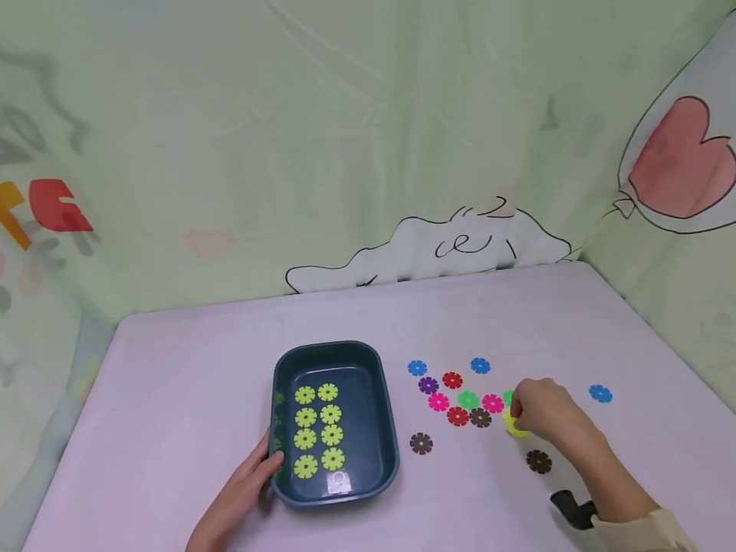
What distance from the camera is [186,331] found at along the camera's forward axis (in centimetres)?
67.7

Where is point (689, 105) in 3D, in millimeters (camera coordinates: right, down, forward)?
(515, -303, 595)

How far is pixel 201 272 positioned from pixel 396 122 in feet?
1.488

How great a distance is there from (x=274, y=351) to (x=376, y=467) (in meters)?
0.264

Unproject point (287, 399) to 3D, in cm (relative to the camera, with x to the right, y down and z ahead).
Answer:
(-12.6, 21.4, 57.3)

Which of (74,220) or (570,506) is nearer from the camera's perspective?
(570,506)

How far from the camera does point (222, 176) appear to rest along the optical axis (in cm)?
51.5

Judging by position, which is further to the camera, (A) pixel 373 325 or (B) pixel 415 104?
(A) pixel 373 325

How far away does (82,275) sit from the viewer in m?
0.603

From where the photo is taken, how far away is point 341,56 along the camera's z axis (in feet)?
1.377

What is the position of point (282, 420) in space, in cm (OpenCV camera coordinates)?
(-12.6, 23.7, 53.8)

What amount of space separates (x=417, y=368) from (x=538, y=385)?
0.219 metres

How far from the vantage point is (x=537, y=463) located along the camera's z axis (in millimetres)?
510

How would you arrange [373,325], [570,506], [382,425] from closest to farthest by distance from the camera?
[570,506]
[382,425]
[373,325]

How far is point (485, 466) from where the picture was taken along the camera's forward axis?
0.509 metres

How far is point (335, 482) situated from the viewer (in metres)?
0.482

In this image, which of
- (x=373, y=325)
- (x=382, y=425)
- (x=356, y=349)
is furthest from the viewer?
(x=373, y=325)

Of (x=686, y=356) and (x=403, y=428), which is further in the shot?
(x=686, y=356)

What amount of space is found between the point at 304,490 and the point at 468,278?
0.543 m

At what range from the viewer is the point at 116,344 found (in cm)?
65.7

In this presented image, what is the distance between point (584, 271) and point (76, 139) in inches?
36.70

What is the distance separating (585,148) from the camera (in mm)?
609

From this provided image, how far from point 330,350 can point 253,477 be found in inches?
9.17
